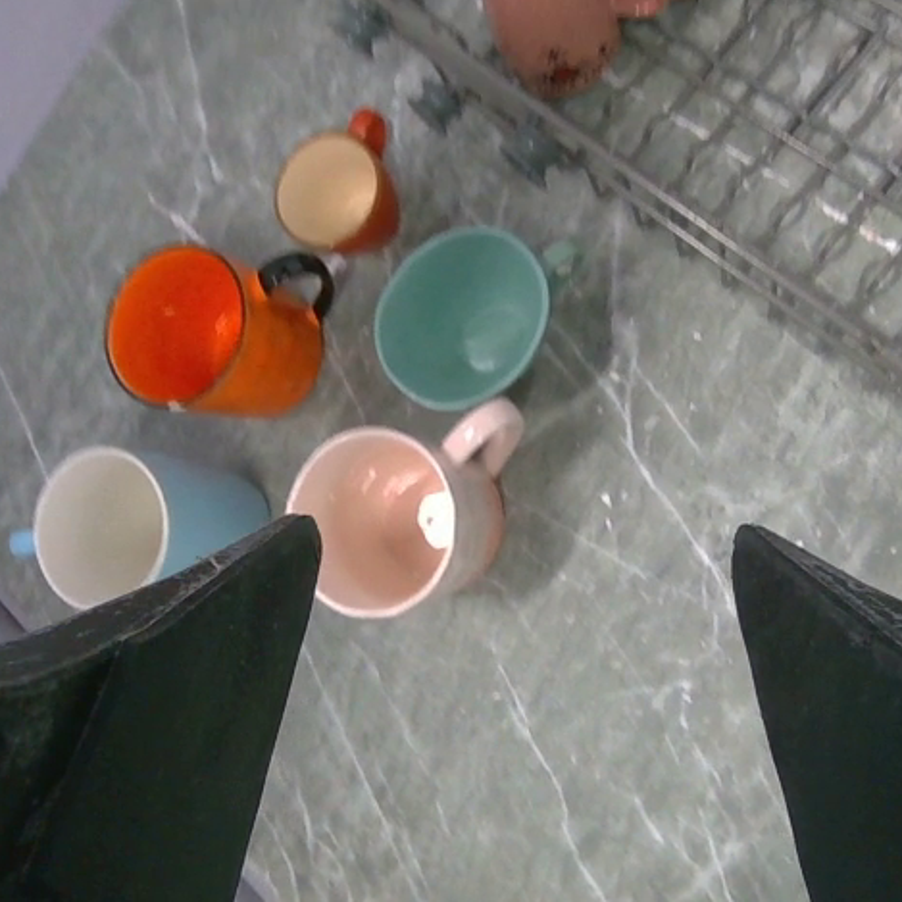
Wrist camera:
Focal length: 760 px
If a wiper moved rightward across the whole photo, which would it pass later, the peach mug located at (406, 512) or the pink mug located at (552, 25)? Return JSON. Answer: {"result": "the pink mug"}
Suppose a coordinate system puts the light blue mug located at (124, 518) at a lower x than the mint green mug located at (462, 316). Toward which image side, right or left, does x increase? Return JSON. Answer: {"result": "right"}
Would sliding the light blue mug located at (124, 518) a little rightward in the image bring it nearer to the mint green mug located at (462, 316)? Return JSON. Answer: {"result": "yes"}
